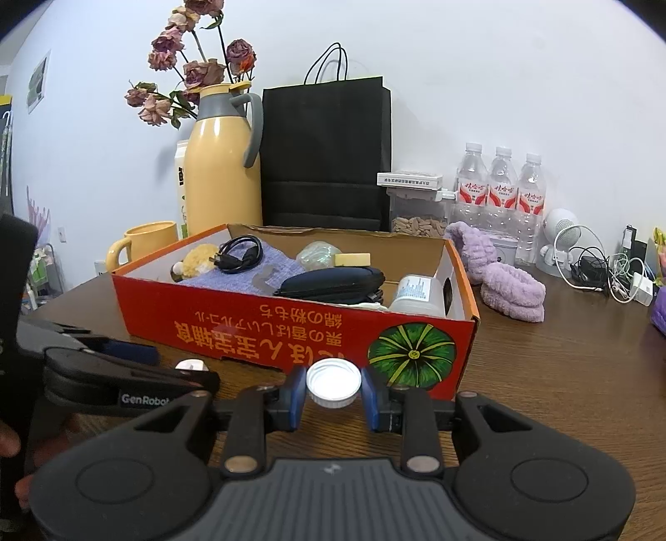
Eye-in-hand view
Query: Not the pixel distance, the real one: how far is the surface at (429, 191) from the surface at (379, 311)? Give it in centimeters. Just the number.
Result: 34.4
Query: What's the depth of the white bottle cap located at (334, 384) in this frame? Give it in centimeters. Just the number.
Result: 12.1
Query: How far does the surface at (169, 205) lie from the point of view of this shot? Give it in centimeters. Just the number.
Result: 81.7
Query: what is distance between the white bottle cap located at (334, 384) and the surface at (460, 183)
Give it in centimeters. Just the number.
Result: 53.1
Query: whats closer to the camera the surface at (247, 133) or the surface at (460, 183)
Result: surface at (247, 133)
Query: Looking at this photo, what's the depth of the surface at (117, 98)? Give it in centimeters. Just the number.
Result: 71.8
